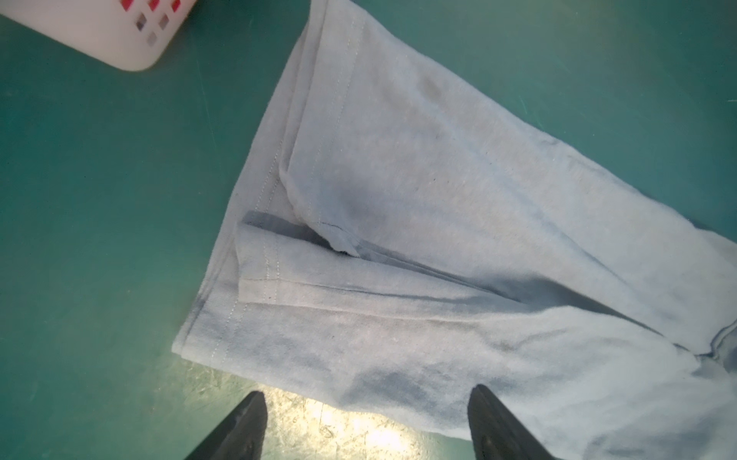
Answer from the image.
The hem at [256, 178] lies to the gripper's left.
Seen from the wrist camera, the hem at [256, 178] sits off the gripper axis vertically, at 47 mm up.
